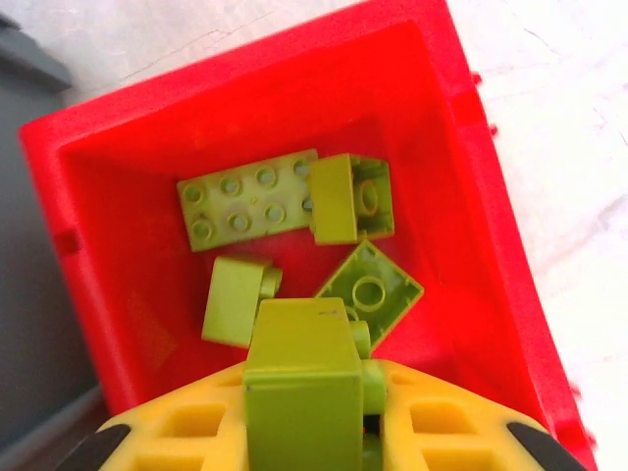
The z-distance from the camera to the point at (x=427, y=155) is 12.5 cm.
The actual distance between the point at (x=78, y=295) and the point at (x=578, y=45) is close to 21.6 cm.
From where the picture was taken, the point at (x=495, y=354) is about 12.2 cm away.
The point at (x=286, y=315) and the point at (x=427, y=155) are 7.4 cm apart.
In camera coordinates, the point at (x=371, y=119) has a depth of 16.8 cm.
Measured in 3D, the distance from the point at (x=495, y=354) to the point at (x=350, y=120) is 10.7 cm.
In this photo, of the point at (x=578, y=45) and the point at (x=286, y=315), the more distant one is the point at (x=578, y=45).
